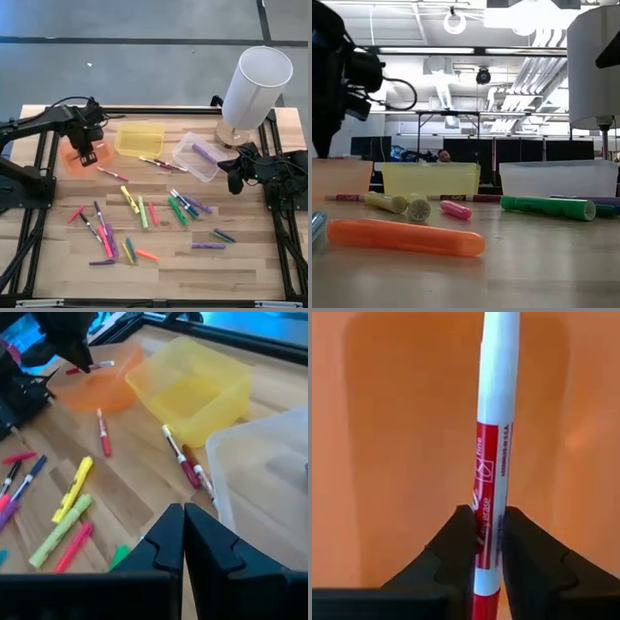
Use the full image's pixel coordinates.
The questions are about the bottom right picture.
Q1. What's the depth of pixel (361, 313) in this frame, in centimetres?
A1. About 14.7 cm.

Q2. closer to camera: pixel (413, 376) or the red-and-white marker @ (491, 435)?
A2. The red-and-white marker @ (491, 435) sits closer.

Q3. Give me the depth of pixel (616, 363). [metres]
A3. Close to 0.156 m.

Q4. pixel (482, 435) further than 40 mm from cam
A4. Yes

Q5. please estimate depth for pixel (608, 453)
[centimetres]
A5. Pixel (608, 453) sits about 16.7 cm away.

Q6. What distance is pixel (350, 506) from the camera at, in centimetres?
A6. Around 17.1 cm.

